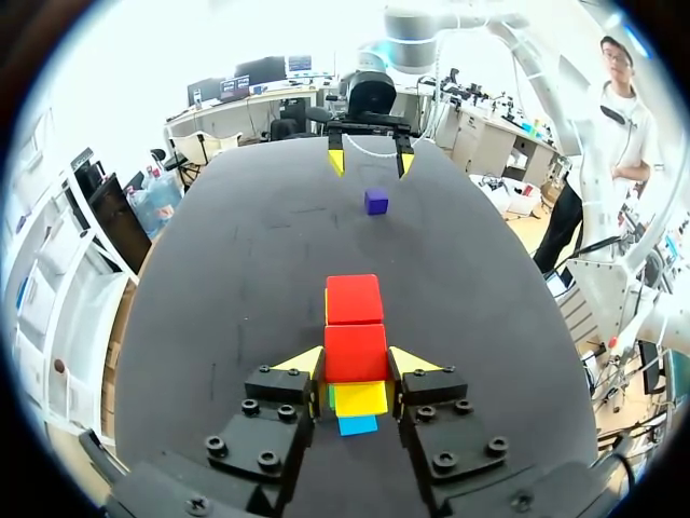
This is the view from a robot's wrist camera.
Is the top red cube at (x=353, y=296) less than 1.4 cm wide? Write 1 for yes and 0 for no.
Answer: 0
Considering only the image's vertical axis, to reach the purple cube at (x=374, y=196), which way does the top red cube at (x=353, y=296) need to move?
Answer: up
So to get the purple cube at (x=374, y=196) to the top red cube at (x=353, y=296), are we moving it closer to the camera or farther from the camera?
Answer: closer
